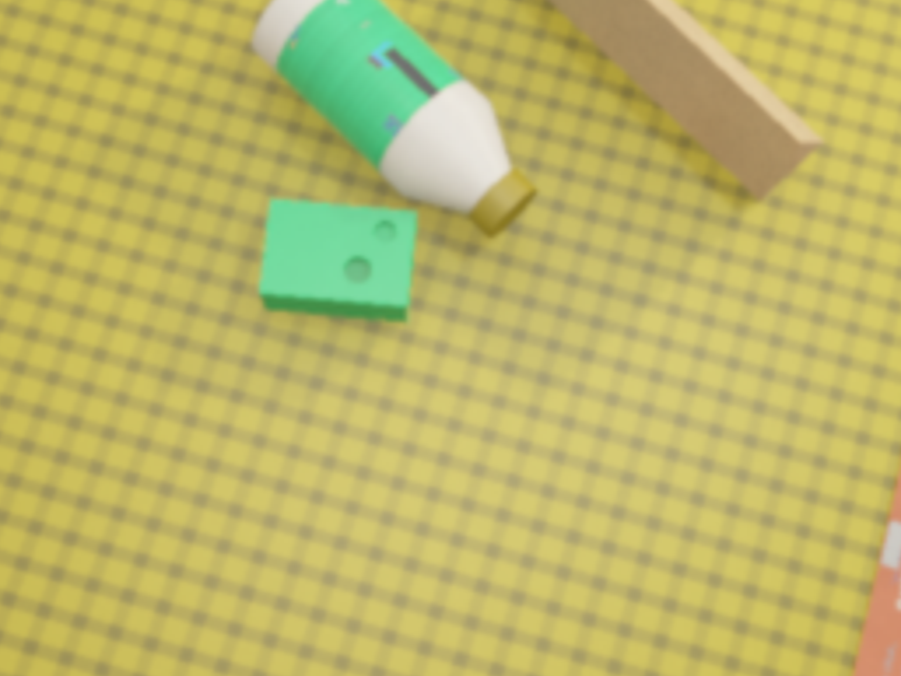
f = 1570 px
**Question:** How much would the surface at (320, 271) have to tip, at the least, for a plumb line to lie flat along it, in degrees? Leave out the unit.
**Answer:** 90

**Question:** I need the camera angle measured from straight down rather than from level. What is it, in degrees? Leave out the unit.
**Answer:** 13

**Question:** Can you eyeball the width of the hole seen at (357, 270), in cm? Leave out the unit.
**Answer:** 1.2

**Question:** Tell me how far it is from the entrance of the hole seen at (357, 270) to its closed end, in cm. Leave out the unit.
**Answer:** 0.6

